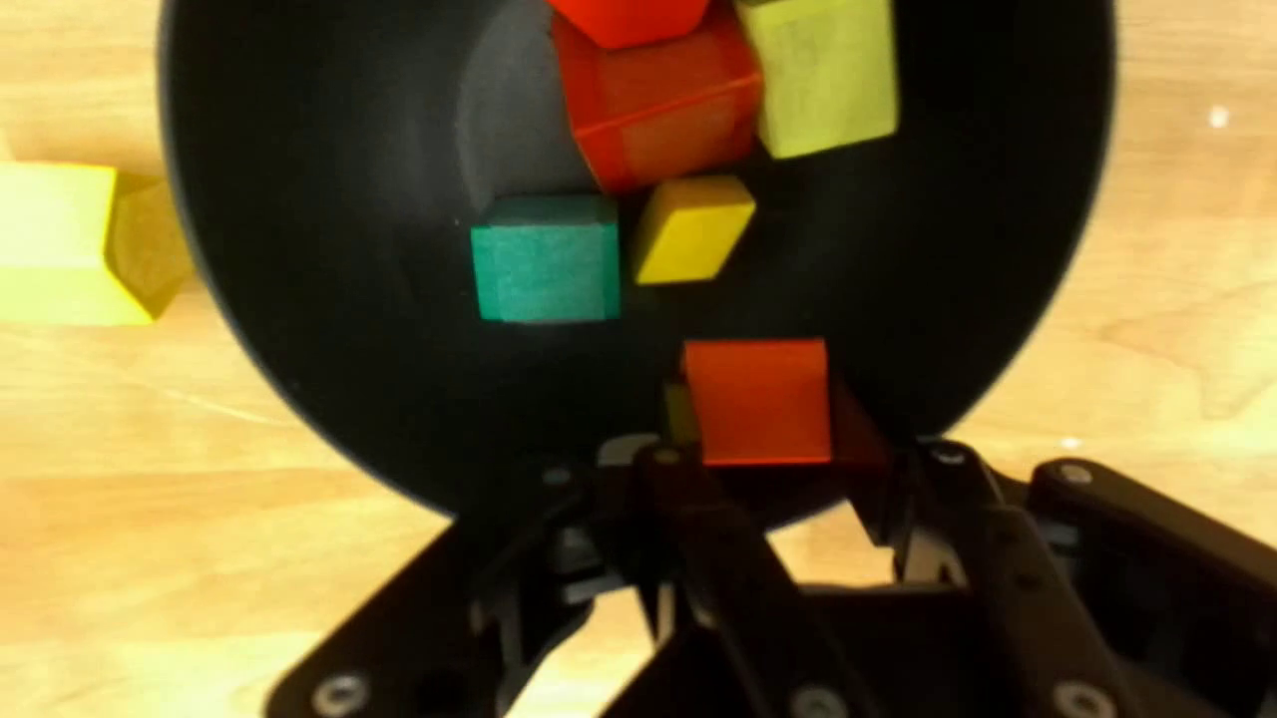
Operator: Guess how far the small yellow block at pixel (695, 230) is from the lens. (in meters) Format: JSON
Robot: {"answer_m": 0.172}
Operator: How far are the red block at pixel (760, 404) and the green block at pixel (546, 269) from each other, in meters? Format: JSON
Robot: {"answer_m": 0.057}
Operator: How wide is the green block at pixel (546, 269) where the fingers would close on it, in meters? Format: JSON
Robot: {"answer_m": 0.033}
